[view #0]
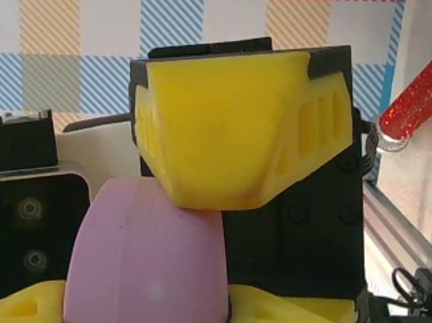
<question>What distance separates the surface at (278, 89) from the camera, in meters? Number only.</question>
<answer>0.096</answer>
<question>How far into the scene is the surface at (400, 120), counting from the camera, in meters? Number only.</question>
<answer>0.612</answer>
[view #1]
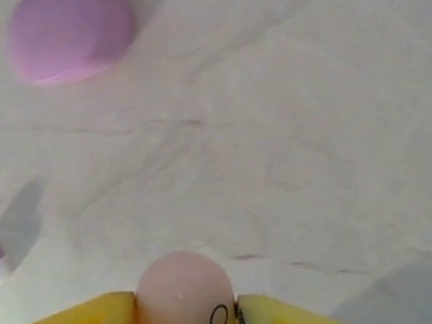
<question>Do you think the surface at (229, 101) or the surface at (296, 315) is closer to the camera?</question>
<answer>surface at (296, 315)</answer>
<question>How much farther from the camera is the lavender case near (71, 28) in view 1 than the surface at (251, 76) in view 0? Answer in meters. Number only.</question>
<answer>0.131</answer>
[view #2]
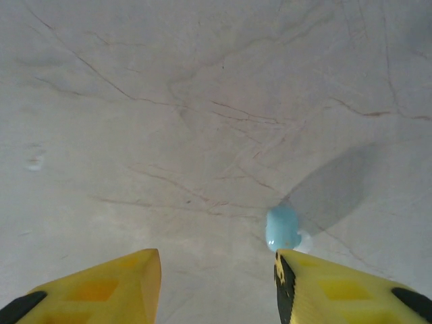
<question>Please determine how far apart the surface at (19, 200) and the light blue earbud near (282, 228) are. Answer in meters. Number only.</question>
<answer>0.125</answer>
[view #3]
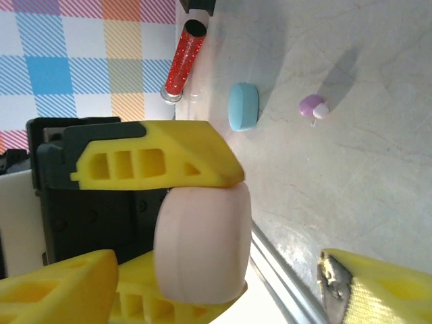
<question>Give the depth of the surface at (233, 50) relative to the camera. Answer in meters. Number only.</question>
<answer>0.369</answer>
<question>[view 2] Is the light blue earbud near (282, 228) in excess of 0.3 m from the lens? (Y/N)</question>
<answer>N.</answer>
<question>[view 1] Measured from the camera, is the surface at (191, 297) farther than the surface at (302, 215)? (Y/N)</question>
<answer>N.</answer>
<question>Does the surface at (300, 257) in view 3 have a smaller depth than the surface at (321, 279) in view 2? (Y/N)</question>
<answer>N.</answer>
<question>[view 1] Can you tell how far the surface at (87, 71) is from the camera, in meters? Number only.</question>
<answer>0.242</answer>
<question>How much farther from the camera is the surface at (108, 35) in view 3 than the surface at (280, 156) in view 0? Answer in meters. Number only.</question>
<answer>0.543</answer>
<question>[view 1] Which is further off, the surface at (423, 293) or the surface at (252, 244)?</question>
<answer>surface at (252, 244)</answer>
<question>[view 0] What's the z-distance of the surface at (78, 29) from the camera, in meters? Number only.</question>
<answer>0.713</answer>
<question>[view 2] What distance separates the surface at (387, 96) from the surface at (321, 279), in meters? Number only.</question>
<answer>0.096</answer>
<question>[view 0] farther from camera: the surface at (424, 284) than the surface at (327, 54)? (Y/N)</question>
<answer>Y.</answer>
